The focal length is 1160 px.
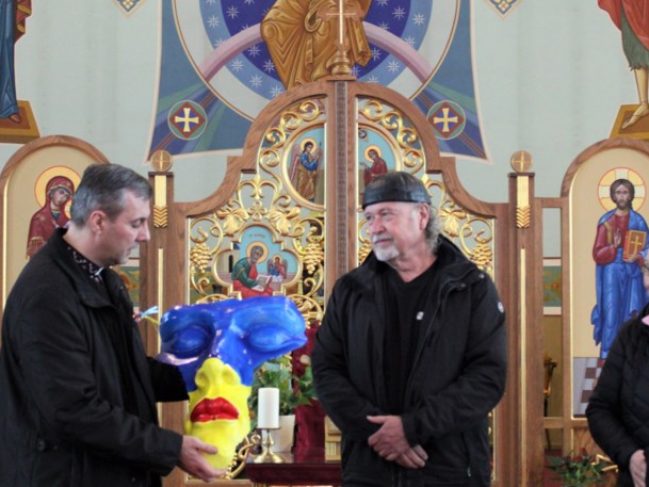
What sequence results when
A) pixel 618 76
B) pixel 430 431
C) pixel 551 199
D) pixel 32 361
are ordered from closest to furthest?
pixel 32 361 → pixel 430 431 → pixel 551 199 → pixel 618 76

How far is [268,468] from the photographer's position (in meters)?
4.79

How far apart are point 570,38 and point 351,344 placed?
8.71 meters

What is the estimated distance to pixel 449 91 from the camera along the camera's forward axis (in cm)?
1159

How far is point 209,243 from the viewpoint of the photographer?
10.7 metres

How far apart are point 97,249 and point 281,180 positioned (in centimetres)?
346

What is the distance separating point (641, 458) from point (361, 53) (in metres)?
8.81

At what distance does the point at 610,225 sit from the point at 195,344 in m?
3.74

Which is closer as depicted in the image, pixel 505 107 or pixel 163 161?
pixel 163 161

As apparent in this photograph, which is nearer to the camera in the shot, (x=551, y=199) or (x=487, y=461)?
(x=487, y=461)

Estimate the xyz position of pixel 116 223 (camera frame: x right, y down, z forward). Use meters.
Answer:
(-0.51, -0.05, 2.88)

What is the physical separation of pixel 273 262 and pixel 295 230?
0.90 ft

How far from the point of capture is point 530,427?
6.26 metres

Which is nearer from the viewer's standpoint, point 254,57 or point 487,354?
point 487,354

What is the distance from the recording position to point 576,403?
920 centimetres

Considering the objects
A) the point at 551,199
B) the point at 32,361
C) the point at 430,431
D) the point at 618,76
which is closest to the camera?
the point at 32,361

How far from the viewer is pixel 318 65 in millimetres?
11609

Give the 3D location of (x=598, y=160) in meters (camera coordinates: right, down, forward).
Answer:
(1.54, -0.47, 6.41)

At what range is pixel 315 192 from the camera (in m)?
6.54

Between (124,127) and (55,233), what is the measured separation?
8.78 m

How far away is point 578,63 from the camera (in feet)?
37.6

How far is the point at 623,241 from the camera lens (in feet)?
20.9

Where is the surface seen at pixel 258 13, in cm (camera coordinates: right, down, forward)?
(-67, -234, 1180)
